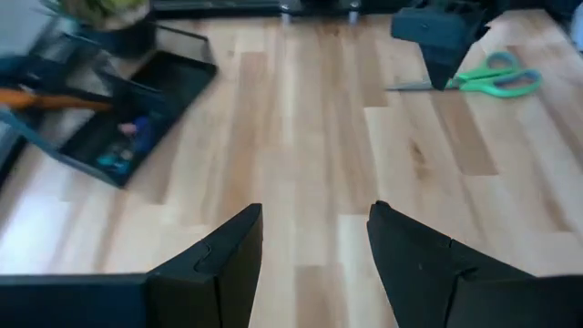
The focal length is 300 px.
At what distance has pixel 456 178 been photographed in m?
0.31

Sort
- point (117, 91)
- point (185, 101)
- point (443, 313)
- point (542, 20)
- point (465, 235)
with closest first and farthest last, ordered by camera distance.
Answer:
point (443, 313) → point (465, 235) → point (117, 91) → point (185, 101) → point (542, 20)

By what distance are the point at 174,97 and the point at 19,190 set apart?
0.19m

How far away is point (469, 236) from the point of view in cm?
27.5

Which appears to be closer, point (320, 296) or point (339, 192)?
point (320, 296)

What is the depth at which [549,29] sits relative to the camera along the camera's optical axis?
43.1 centimetres

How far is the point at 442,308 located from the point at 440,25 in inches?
9.21

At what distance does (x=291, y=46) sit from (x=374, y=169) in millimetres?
231

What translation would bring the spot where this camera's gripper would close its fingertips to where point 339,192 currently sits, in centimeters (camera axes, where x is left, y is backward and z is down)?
(-3.7, -19.4, 0.8)

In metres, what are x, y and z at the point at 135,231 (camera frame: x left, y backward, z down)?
(0.155, -0.287, 0.064)

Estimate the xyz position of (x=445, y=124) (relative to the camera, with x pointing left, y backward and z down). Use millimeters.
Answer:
(-179, -346, -50)

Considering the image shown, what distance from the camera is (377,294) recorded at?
0.25 meters

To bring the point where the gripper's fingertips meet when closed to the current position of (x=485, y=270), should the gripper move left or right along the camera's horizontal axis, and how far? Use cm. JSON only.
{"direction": "right", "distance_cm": 3.0}

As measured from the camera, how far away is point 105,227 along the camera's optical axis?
11.40 inches

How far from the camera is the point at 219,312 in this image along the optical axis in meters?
0.06

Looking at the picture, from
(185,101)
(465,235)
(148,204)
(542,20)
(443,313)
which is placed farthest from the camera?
(542,20)

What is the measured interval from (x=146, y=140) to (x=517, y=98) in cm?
45.0

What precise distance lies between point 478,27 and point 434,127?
13.4 centimetres

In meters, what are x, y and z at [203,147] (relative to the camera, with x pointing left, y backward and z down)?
(0.103, -0.339, -0.022)

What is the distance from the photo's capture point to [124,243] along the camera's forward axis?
0.918 ft

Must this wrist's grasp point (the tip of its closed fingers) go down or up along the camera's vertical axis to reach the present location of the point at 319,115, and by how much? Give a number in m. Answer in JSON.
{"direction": "up", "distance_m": 0.082}

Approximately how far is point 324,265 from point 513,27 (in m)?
0.46

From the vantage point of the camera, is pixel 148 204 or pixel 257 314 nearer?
pixel 257 314

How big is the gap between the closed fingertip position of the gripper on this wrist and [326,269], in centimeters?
17.1

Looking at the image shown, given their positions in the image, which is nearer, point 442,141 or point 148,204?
point 148,204

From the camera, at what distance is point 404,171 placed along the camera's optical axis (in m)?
0.31

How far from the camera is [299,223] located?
0.941 feet
